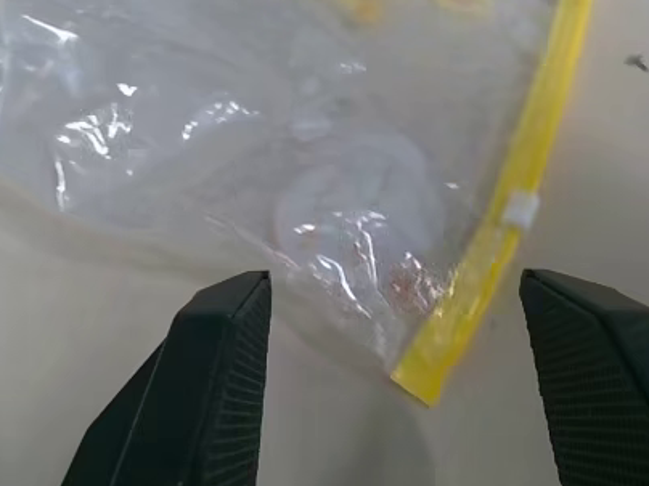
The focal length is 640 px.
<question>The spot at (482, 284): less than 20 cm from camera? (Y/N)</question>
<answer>Y</answer>
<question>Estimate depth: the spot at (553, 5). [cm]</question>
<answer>20</answer>
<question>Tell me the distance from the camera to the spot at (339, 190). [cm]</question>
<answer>14</answer>
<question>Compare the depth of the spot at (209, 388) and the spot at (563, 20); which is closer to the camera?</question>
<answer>spot at (209, 388)</answer>
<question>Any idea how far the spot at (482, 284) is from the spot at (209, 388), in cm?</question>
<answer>8</answer>
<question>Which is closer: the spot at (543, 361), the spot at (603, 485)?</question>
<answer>spot at (603, 485)</answer>
